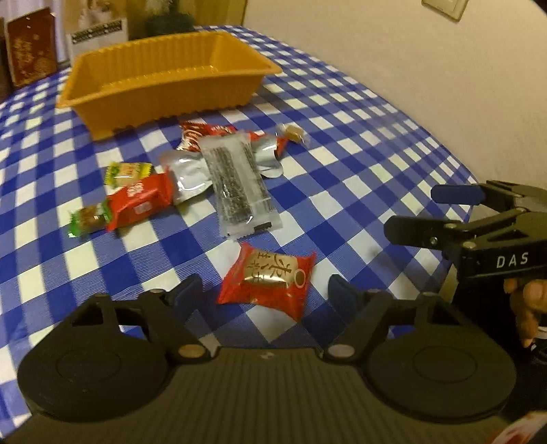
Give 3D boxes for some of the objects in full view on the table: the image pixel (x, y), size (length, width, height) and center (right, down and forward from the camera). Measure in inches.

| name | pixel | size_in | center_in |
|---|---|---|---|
| green candy wrapper | [90, 219] | [1.6, 0.9, 0.6] | [-5.9, 0.0, 6.7] |

